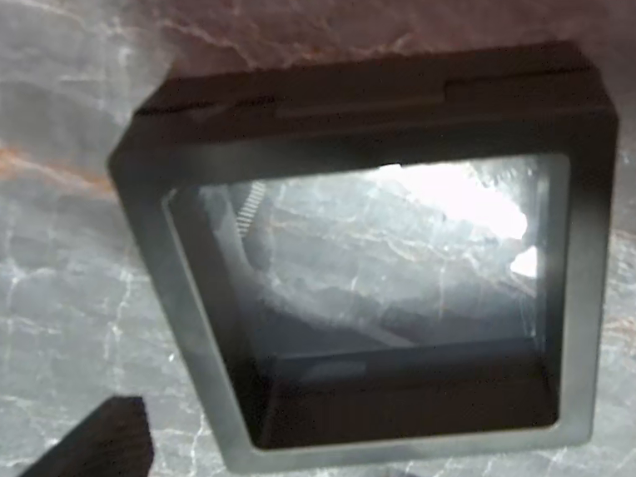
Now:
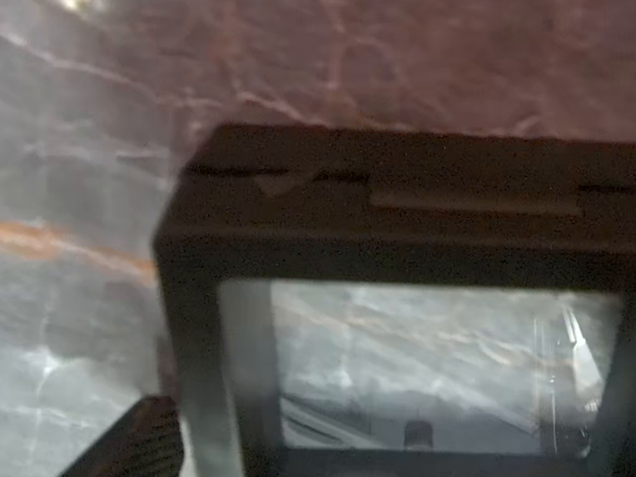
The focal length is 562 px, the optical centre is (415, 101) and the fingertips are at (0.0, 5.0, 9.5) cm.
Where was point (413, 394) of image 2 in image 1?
[336, 292]
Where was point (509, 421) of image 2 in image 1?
[421, 314]
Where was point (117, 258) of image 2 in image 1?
[68, 173]
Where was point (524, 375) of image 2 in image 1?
[429, 270]
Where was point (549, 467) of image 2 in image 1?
[495, 346]
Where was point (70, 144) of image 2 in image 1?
[20, 70]
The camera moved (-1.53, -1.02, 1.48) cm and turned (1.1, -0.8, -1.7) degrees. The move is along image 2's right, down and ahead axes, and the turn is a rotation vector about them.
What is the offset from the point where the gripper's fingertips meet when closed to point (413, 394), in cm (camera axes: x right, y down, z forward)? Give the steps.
Match in image 1: (336, 292)
Lens distortion: small
Without the rotation = (336, 292) rotated by (-1.1, 0.8, 1.7) degrees = (338, 301)
Parallax in y = 301 - 394 = -93 px
Pixels from centre = 301 - 101 = 200 px
Depth = (focal length * move down - pixels from centre * move ahead) / parallax = (562 * (-1.02) - 200 * 1.48) / (-93) = (-573.24 - 296) / (-93) = -869.24 / (-93) = 9.3 cm
Right of the camera ≈ 0.0 cm
Down from the camera ≈ 4.6 cm
Offset = (right, down, depth) - fingertips = (0.0, 4.6, 9.3) - (0.0, 5.0, 9.5) = (0.0, -0.4, -0.2) cm
Between the fingers? yes
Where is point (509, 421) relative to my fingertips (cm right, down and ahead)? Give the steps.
Match in image 1: (421, 314)
Lens distortion: small
Without the rotation = (421, 314) rotated by (-1.1, 0.8, 1.7) degrees = (422, 327)
Parallax in y = 327 - 421 = -94 px
Pixels from centre = 327 - 101 = 226 px
Depth = (focal length * move down - pixels from centre * move ahead) / parallax = (562 * (-1.02) - 226 * 1.48) / (-94) = (-573.24 - 334.48) / (-94) = -907.72 / (-94) = 9.7 cm
Right of the camera ≈ 1.6 cm
Down from the camera ≈ 5.2 cm
Offset = (right, down, depth) - fingertips = (1.6, 5.2, 9.7) - (0.0, 5.0, 9.5) = (1.6, 0.2, 0.2) cm
Between the fingers? yes
